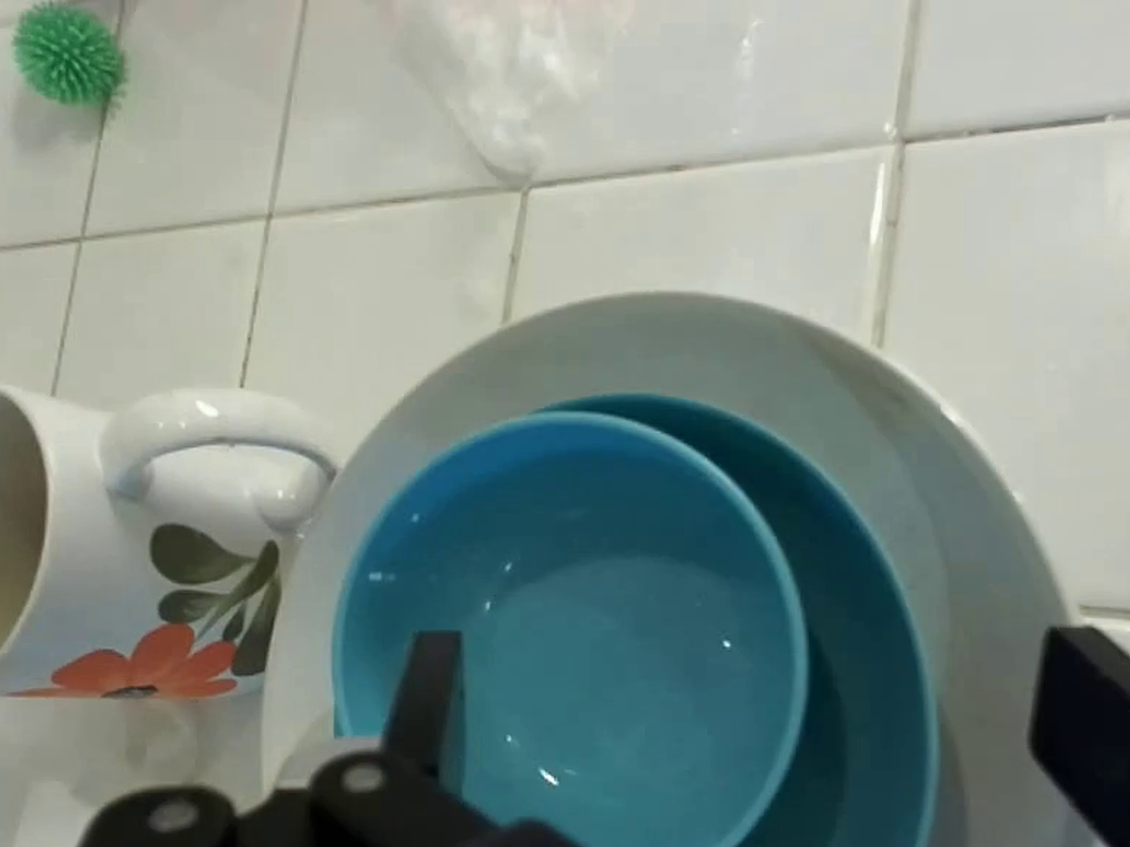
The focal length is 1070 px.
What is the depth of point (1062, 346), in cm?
23.7
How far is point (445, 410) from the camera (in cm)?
28.9
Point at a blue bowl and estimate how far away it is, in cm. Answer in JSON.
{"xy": [831, 843], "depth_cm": 21.1}
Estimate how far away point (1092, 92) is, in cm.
24.2
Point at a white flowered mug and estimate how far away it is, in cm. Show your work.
Location: (86, 541)
Edges: (99, 695), (106, 413)
Size in pixels = √((106 − 99)² + (695 − 413)²) = 282 px
Physical size ≈ 7.6 cm
Distance from the camera = focal length × physical size / size in pixels = 1070 × 7.6 / 282 = 28.8 cm
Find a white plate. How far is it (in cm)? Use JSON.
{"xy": [702, 347], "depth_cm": 25.2}
